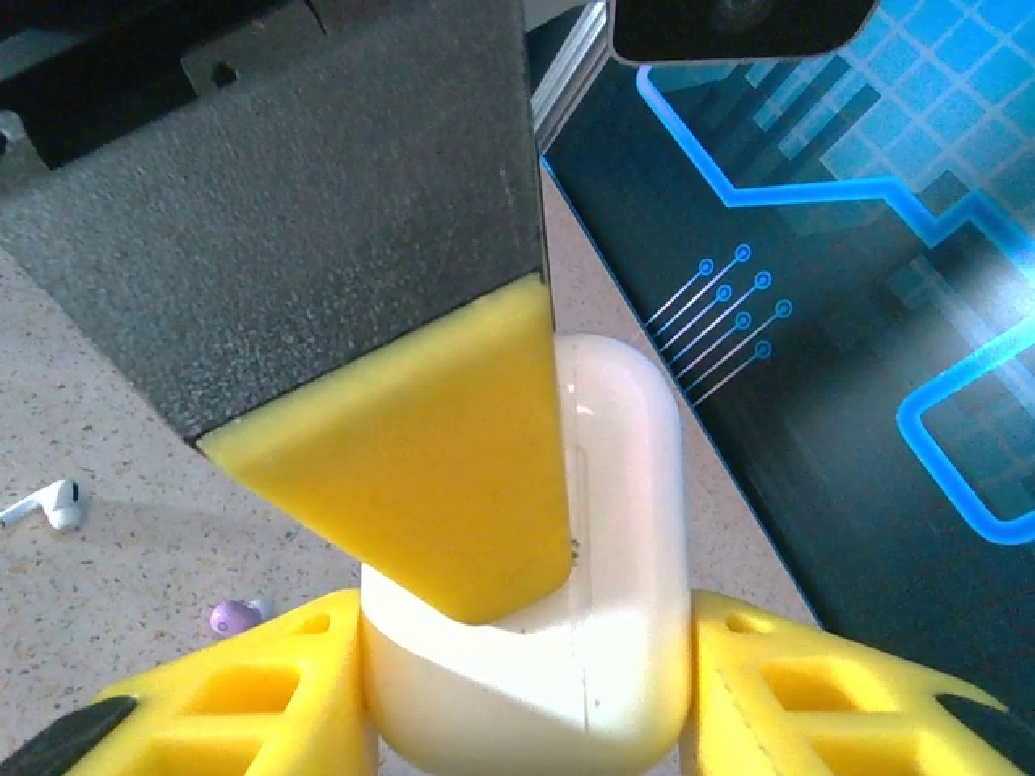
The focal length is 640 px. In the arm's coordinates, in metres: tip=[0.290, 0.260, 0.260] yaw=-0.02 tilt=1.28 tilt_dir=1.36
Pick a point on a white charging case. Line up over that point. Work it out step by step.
White charging case: pixel (623, 469)
Going straight down, the gripper lands at: (529, 629)
Error right in the picture ≈ -0.006 m, after correcting for the viewing angle (in raw pixels, the point is right of the landing spot)
Error up in the picture ≈ 0.007 m
Picture right, in the arm's axes = (cos(yaw), sin(yaw)) = (cos(-0.02), sin(-0.02)) = (1.000, -0.020)
Picture up, in the arm's axes = (-sin(yaw), cos(yaw)) = (0.020, 1.000)
Move = error right · picture right + error up · picture up = -0.006 · (1.000, -0.020) + 0.007 · (0.020, 1.000) = (-0.006, 0.007) m
Target = tip + move = (0.290, 0.260) + (-0.006, 0.007) = (0.284, 0.267) m
Distance to move = √((-0.006)² + 0.007²) = 0.009 m
Lined up to begin with (within 0.02 m)? 0.009 < 0.02, so yes
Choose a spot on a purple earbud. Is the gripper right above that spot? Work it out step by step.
Purple earbud: pixel (236, 615)
Going straight down, the gripper lands at: (529, 629)
Error right in the picture ≈ -0.013 m
Error up in the picture ≈ 0.093 m
Picture right, in the arm's axes = (cos(yaw), sin(yaw)) = (cos(-0.02), sin(-0.02)) = (1.000, -0.020)
Picture up, in the arm's axes = (-sin(yaw), cos(yaw)) = (0.020, 1.000)
Move = error right · picture right + error up · picture up = -0.013 · (1.000, -0.020) + 0.093 · (0.020, 1.000) = (-0.011, 0.093) m
Target = tip + move = (0.290, 0.260) + (-0.011, 0.093) = (0.279, 0.353) m
Distance to move = √((-0.011)² + 0.093²) = 0.094 m
Lined up (within 0.02 m)? 0.094 ≥ 0.02, so no
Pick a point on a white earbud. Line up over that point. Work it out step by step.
White earbud: pixel (49, 506)
Going straight down, the gripper lands at: (529, 629)
Error right in the picture ≈ -0.104 m
Error up in the picture ≈ 0.122 m
Picture right, in the arm's axes = (cos(yaw), sin(yaw)) = (cos(-0.02), sin(-0.02)) = (1.000, -0.020)
Picture up, in the arm's axes = (-sin(yaw), cos(yaw)) = (0.020, 1.000)
Move = error right · picture right + error up · picture up = -0.104 · (1.000, -0.020) + 0.122 · (0.020, 1.000) = (-0.102, 0.124) m
Target = tip + move = (0.290, 0.260) + (-0.102, 0.124) = (0.188, 0.384) m
Distance to move = √((-0.102)² + 0.124²) = 0.161 m
Lined up to begin with (within 0.02 m)? 0.161 ≥ 0.02, so no
